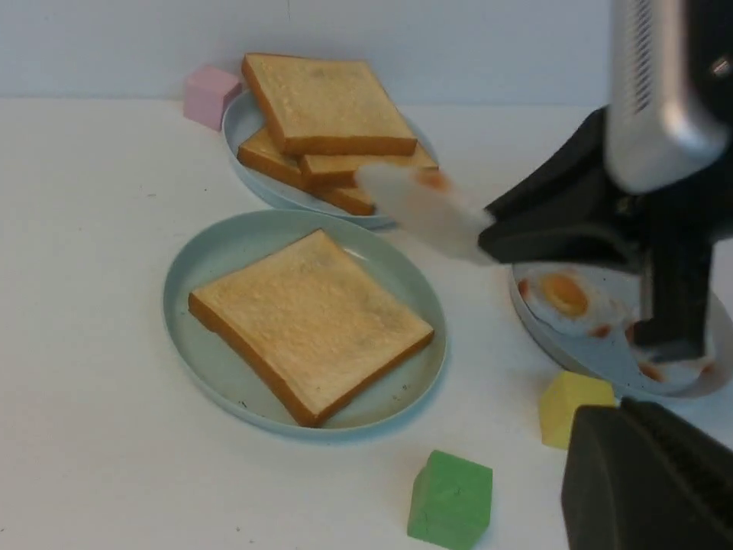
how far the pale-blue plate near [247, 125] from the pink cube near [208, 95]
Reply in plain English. The distance from the pale-blue plate near [247, 125] to the pink cube near [208, 95] is 0.040 metres.
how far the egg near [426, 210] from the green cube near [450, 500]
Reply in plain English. The distance from the egg near [426, 210] to the green cube near [450, 500] is 0.147 metres.
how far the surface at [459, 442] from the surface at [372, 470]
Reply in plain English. The distance from the surface at [459, 442] to the surface at [372, 470] is 0.062 metres.
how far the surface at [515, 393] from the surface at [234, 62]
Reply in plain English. The distance from the surface at [515, 393] to the surface at [234, 62] is 0.360 metres.
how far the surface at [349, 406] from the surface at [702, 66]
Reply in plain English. The distance from the surface at [349, 406] to the surface at [702, 66] is 0.285 metres.
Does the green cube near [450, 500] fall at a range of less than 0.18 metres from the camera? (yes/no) No.
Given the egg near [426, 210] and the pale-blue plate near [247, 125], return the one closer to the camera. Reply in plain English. Of the egg near [426, 210] and the pale-blue plate near [247, 125], the lower depth value goes to the egg.
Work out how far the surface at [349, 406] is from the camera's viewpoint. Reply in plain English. The surface at [349, 406] appears at a camera distance of 0.411 metres.
